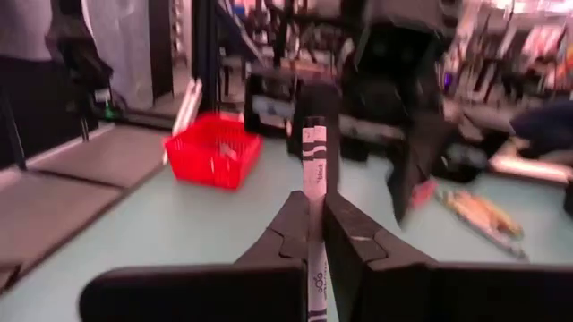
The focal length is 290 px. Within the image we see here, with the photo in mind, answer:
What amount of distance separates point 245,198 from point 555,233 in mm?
417

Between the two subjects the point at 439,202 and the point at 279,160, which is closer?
the point at 439,202

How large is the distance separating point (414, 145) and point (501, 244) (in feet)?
0.858

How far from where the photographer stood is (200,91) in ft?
1.609

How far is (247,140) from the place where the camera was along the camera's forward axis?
48.7cm

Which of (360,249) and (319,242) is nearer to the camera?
(360,249)

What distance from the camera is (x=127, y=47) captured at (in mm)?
2367

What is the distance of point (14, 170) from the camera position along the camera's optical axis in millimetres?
1736

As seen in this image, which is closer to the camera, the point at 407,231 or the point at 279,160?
the point at 407,231

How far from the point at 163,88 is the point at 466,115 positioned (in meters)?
3.119

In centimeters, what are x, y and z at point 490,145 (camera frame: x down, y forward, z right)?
(-0.9, 19.6, 14.0)

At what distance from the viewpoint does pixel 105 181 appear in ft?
5.719

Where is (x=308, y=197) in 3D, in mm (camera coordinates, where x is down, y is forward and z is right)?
(13, 99, 8)

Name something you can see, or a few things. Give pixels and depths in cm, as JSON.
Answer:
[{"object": "grey crayon", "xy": [314, 170], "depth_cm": 10.1}]

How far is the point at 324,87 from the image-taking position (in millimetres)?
182

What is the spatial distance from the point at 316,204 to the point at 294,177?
343 mm

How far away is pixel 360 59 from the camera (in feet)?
0.645

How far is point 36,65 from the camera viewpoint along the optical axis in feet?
5.857
